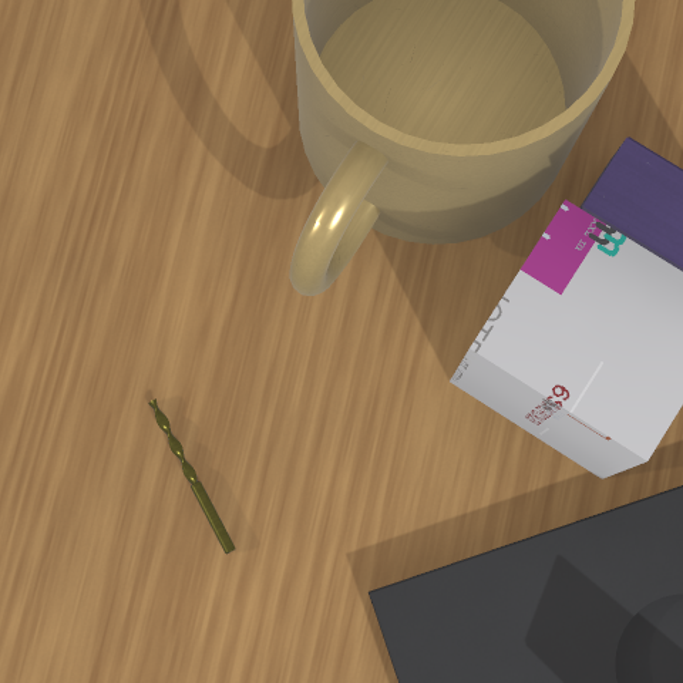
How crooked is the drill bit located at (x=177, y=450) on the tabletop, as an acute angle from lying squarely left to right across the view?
About 62°
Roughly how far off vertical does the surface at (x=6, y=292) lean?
About 90°
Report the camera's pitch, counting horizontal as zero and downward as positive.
About 81°
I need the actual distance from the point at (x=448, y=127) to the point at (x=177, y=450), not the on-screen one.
About 130 millimeters
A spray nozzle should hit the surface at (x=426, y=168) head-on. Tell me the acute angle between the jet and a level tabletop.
About 0°
